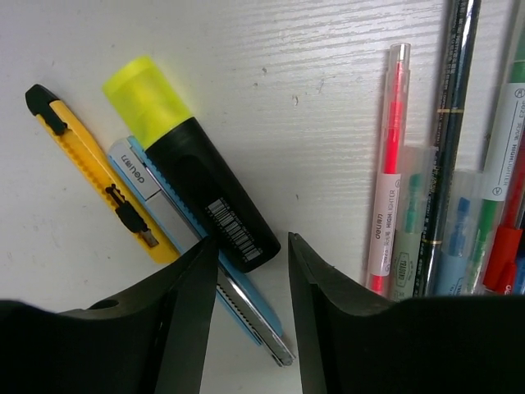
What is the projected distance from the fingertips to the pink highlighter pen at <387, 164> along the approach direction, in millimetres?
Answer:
22 mm.
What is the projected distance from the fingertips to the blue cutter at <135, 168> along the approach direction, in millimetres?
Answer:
28 mm.
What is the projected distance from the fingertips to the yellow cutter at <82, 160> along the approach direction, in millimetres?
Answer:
34 mm.
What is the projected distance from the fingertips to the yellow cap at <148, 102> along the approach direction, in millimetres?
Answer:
37 mm.
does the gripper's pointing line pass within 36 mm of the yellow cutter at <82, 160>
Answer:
No.
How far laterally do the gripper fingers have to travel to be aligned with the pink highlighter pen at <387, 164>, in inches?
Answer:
Right: 2.4 in.
